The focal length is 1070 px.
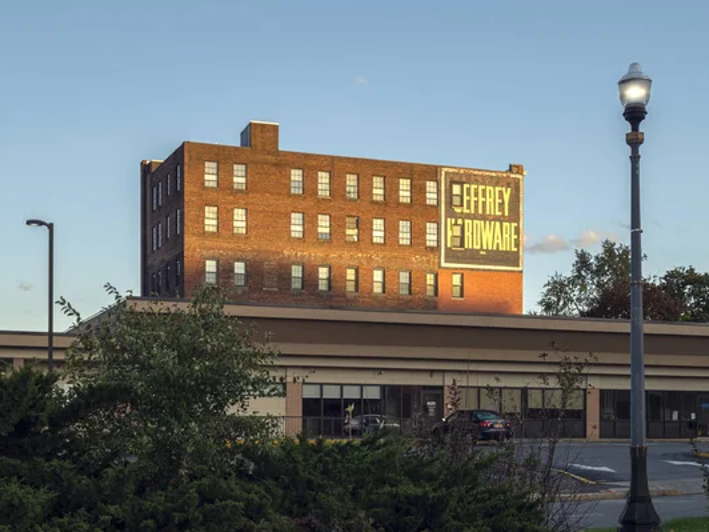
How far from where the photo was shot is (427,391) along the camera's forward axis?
197 ft

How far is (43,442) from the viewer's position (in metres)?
11.1

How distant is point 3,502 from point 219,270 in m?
66.4

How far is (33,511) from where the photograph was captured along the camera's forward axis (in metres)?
9.92

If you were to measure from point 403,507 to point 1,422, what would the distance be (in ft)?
14.2

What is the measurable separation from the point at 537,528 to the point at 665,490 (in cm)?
2170

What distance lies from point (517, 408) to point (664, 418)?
398 inches

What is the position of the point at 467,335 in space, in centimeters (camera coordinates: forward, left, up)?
(6075, -637, -392)

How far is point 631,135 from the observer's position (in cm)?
1651

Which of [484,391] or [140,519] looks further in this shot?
[484,391]

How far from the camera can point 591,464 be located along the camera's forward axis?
39.8 meters

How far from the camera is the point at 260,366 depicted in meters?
13.5

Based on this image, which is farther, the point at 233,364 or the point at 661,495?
the point at 661,495

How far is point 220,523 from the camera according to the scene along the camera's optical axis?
10.7 meters

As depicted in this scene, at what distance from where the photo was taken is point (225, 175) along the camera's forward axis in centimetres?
7713

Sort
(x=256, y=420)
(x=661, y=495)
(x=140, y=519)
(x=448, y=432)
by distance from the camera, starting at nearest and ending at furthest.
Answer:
(x=140, y=519) → (x=256, y=420) → (x=448, y=432) → (x=661, y=495)

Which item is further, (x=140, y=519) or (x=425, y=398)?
(x=425, y=398)

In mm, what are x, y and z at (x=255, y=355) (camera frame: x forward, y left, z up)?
(13110, 1216, -1094)

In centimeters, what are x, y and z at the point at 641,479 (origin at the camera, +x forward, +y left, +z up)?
(1557, -416, -309)

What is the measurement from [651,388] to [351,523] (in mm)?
56211

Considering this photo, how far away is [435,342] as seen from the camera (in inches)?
2365

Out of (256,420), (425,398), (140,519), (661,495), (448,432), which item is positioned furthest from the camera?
(425,398)

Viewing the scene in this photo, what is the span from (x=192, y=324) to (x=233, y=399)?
3.33 ft
